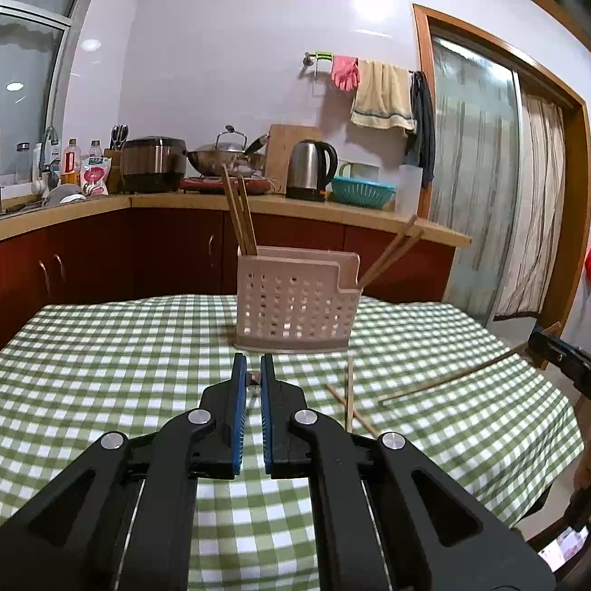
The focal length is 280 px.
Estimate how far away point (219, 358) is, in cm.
39.2
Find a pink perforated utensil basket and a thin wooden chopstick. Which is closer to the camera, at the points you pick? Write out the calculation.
Pink perforated utensil basket: pixel (298, 298), depth ~ 38.1 cm
Thin wooden chopstick: pixel (366, 423), depth ~ 27.7 cm
Compare the depths: 27.7 < 38.1
Closer: thin wooden chopstick
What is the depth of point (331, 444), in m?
0.06
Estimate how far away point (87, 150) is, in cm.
99.7
